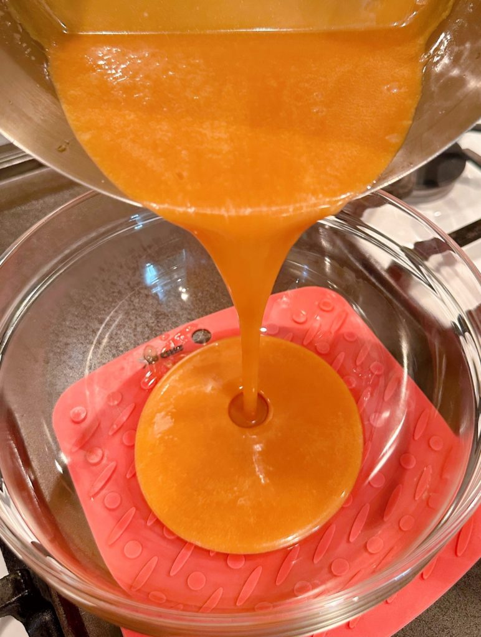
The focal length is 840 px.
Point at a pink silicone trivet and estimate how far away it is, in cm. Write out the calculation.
Location: (321, 555)
Opposite edges: (79, 492), (461, 444)
Span in the image = √((461 − 79)² + (492 − 444)²) = 385 px
True span ≈ 17.0 cm
Depth = focal length × true span ÷ span in the image = 840 × 17.0 ÷ 385 = 37.1 cm
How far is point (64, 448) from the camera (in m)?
0.383
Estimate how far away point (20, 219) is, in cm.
47.7
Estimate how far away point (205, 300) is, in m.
0.440
